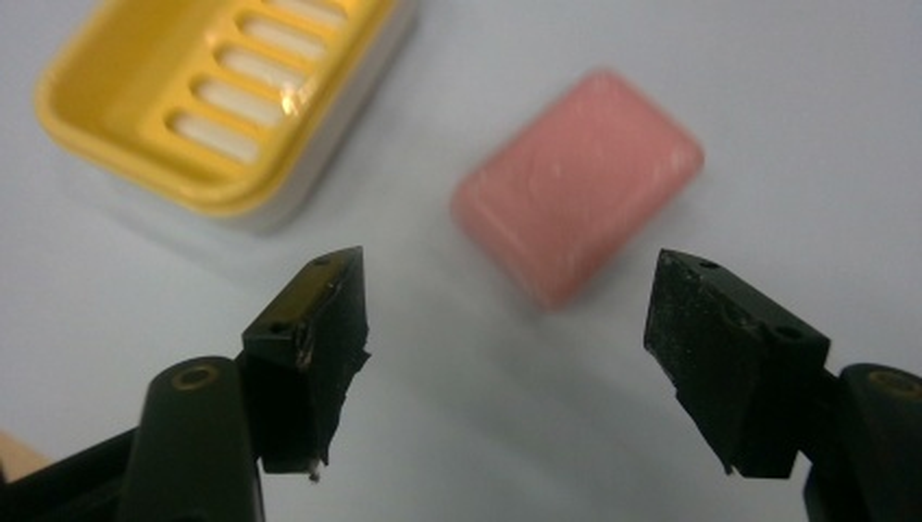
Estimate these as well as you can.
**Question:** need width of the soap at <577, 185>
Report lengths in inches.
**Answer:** It measures about 2.0 in.

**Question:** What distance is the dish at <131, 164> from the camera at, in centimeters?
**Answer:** 15.2 cm from the camera.

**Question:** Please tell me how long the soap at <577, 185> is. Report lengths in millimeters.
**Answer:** That's around 78 mm.

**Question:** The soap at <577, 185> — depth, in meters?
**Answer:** It's 0.152 m away.

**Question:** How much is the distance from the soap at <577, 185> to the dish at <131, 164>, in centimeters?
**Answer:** They're about 14.4 cm apart.

